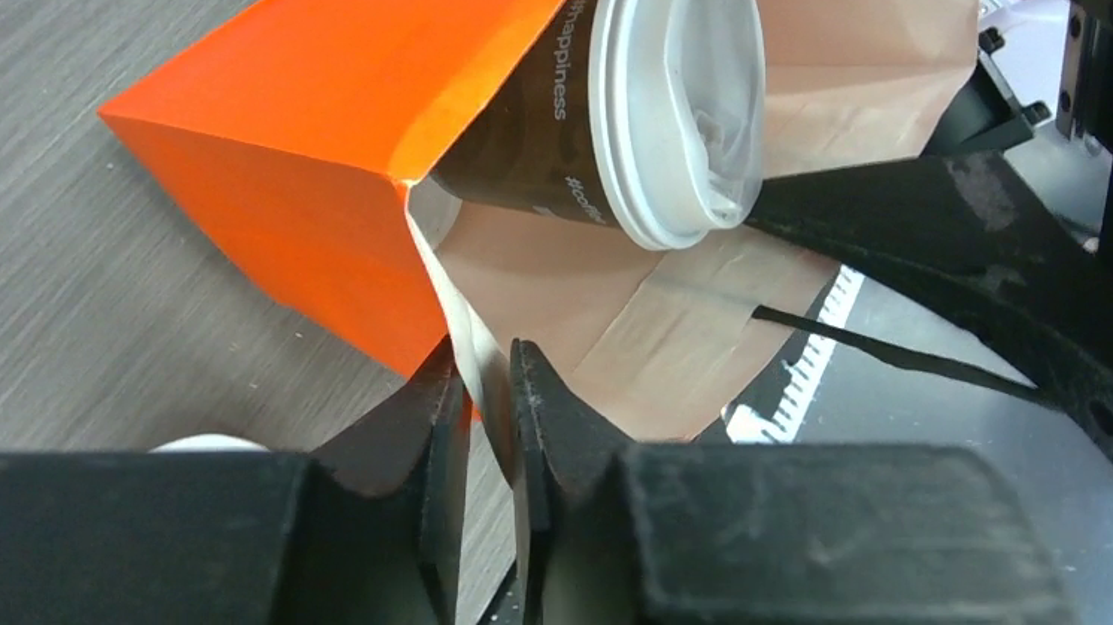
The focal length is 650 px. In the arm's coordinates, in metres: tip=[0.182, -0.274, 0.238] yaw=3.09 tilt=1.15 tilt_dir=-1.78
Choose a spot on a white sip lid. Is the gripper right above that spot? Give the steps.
White sip lid: at (676, 35)
Where the gripper would land: (360, 398)
Gap right in the picture ≈ 0.039 m
Gap up in the picture ≈ 0.074 m
Picture right, in the arm's axes = (cos(yaw), sin(yaw)) = (cos(3.09), sin(3.09)) = (-0.999, 0.052)
Picture up, in the arm's axes = (-sin(yaw), cos(yaw)) = (-0.052, -0.999)
Move = gap right · picture right + gap up · picture up = 0.039 · (-0.999, 0.052) + 0.074 · (-0.052, -0.999) = (-0.043, -0.072) m
New position = tip + move = (0.182, -0.274) + (-0.043, -0.072) = (0.139, -0.346) m
Distance to move = √((-0.043)² + (-0.072)²) = 0.084 m
Lined up (within 0.02 m)? 0.084 ≥ 0.02, so no
